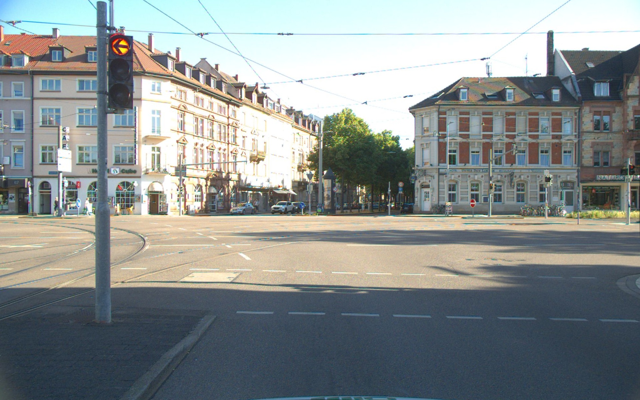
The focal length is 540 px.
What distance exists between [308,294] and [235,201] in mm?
68486

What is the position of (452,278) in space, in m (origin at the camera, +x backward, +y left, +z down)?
(-10.13, -2.39, 1.47)

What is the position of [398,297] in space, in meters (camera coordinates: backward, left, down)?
(-8.24, -1.13, 1.47)

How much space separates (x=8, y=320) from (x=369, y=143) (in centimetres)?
6427

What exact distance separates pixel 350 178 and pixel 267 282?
67726 millimetres

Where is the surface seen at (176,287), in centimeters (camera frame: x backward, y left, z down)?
(-848, 235, 136)

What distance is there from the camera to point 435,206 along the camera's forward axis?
5734cm

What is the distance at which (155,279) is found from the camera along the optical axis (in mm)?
9375

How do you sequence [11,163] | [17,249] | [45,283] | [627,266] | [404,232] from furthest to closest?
[11,163]
[404,232]
[17,249]
[627,266]
[45,283]

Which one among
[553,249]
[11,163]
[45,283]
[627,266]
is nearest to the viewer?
[45,283]

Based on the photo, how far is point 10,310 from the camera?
6.84 metres

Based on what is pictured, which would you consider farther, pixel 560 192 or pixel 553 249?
pixel 560 192

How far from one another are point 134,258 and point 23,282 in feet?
11.7

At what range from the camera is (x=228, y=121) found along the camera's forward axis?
241ft

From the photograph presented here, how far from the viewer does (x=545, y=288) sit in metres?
9.39

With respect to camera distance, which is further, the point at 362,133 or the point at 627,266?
the point at 362,133

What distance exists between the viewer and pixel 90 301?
748 cm

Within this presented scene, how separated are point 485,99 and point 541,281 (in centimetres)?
5152

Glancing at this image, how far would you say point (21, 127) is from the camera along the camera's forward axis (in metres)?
57.5

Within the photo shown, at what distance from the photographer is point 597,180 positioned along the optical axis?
184 feet

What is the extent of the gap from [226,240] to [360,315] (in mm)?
11713

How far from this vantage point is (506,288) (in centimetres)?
931
